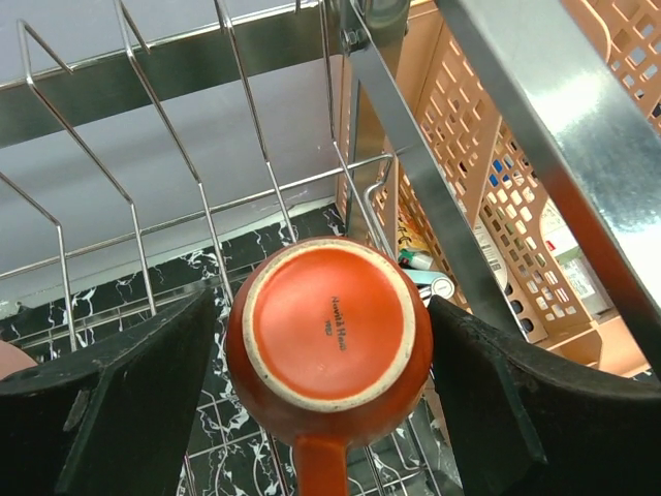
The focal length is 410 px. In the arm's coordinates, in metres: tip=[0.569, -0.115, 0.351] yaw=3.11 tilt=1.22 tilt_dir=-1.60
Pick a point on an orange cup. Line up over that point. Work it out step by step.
Orange cup: at (328, 330)
Where the gripper would land: (318, 302)
Gap right in the image ≈ 0.003 m
Gap up in the image ≈ -0.017 m
Image right, in the arm's axes = (cos(yaw), sin(yaw)) = (cos(3.11), sin(3.11)) = (-1.000, 0.032)
Image up, in the arm's axes = (-sin(yaw), cos(yaw)) = (-0.032, -1.000)
Move = gap right × image right + gap up × image up = 0.003 × (-1.000, 0.032) + (-0.017) × (-0.032, -1.000) = (-0.002, 0.017) m
New position = tip + move = (0.569, -0.115) + (-0.002, 0.017) = (0.567, -0.098) m
Length of the move = √((-0.002)² + 0.017²) = 0.017 m
Already lined up (within 0.02 m)? 0.017 < 0.02, so yes
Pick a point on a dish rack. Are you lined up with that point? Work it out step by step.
Dish rack: at (368, 144)
Where the gripper would land: (318, 302)
Gap right in the image ≈ 0.027 m
Gap up in the image ≈ 0.106 m
Image right, in the arm's axes = (cos(yaw), sin(yaw)) = (cos(3.11), sin(3.11)) = (-1.000, 0.032)
Image up, in the arm's axes = (-sin(yaw), cos(yaw)) = (-0.032, -1.000)
Move = gap right × image right + gap up × image up = 0.027 × (-1.000, 0.032) + 0.106 × (-0.032, -1.000) = (-0.030, -0.105) m
New position = tip + move = (0.569, -0.115) + (-0.030, -0.105) = (0.539, -0.220) m
Length of the move = √((-0.030)² + (-0.105)²) = 0.109 m
Lined up (within 0.02 m)? 0.109 ≥ 0.02, so no
